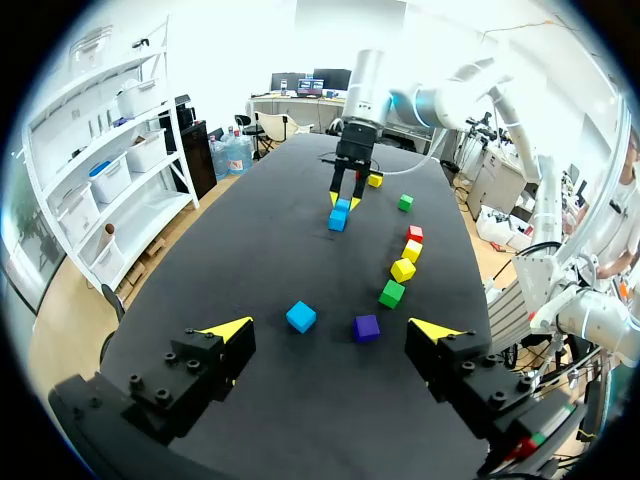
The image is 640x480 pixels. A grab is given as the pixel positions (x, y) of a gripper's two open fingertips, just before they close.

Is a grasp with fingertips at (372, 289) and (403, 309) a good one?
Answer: Yes

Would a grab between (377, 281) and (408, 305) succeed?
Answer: Yes

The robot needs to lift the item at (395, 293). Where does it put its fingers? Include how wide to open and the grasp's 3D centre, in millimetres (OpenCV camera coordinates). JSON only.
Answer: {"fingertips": [[376, 289], [402, 304]], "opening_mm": 52, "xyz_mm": [100, 88, 335]}

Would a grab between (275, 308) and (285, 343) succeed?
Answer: No

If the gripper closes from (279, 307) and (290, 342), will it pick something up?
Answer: No

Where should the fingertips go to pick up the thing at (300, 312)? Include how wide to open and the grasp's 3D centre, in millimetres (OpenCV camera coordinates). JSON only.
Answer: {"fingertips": [[300, 298], [302, 344]], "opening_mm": 76, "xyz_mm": [-42, 112, 297]}

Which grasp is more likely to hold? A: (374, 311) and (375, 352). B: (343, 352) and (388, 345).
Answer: A

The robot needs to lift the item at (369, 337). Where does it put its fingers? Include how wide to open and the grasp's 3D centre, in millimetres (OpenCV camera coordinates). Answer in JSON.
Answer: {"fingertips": [[357, 352], [371, 311]], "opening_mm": 71, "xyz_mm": [52, 129, 291]}

